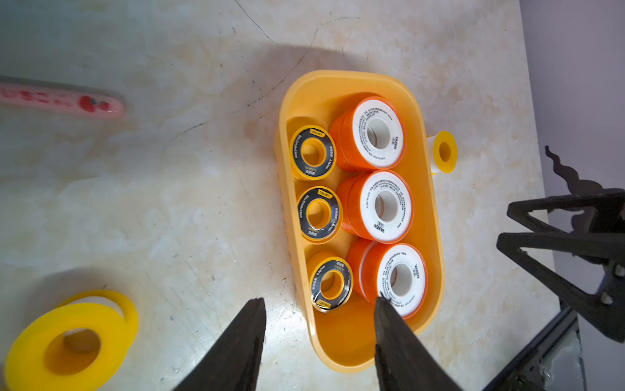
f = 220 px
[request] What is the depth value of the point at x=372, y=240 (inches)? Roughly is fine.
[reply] Depth: 9 inches.
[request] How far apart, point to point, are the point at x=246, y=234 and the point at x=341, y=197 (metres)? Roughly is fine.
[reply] That's roughly 0.10 metres.
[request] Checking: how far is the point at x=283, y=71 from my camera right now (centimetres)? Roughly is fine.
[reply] The camera is 23 centimetres from the point at x=283, y=71.
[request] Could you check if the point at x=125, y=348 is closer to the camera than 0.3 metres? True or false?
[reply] true
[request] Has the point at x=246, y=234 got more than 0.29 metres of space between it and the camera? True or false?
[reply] false
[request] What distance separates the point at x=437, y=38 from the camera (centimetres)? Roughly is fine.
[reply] That's 35 centimetres.
